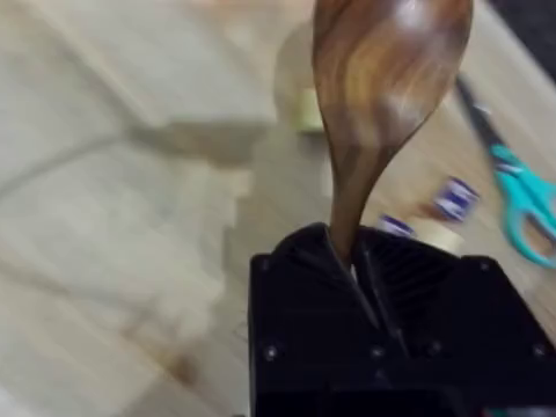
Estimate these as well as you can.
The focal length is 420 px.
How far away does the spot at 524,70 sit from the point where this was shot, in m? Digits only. 0.399
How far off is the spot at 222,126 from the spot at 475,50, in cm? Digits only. 23.3
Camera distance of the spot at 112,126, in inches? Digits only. 12.7
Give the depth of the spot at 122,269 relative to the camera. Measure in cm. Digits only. 32.9
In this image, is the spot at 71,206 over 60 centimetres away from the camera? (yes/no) no
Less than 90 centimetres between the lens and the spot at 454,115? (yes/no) yes
